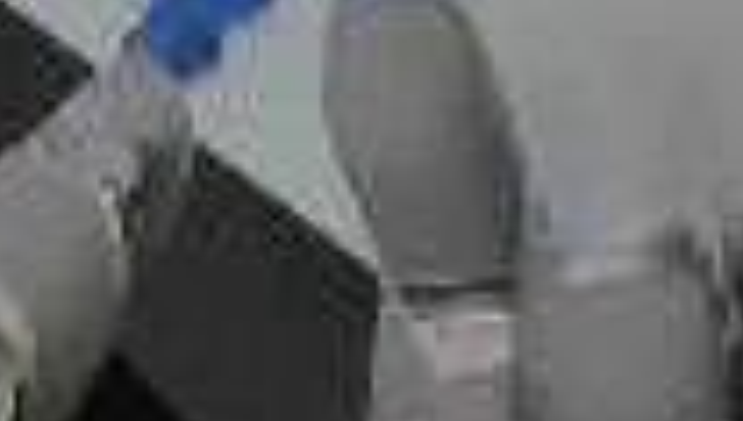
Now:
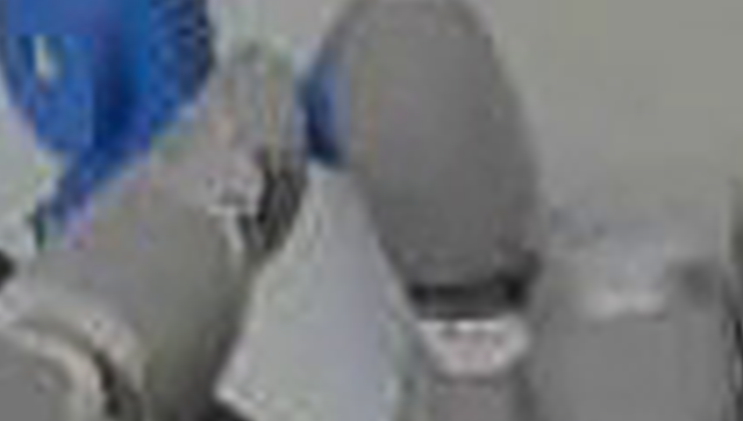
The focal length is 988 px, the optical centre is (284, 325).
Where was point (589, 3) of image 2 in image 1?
out of view
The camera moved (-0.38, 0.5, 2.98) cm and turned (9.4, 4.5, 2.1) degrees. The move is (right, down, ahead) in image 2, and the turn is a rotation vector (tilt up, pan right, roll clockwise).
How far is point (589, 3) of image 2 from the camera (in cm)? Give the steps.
Same point in image 1: out of view, so can't triangulate
Depth ≈ 12.5 cm
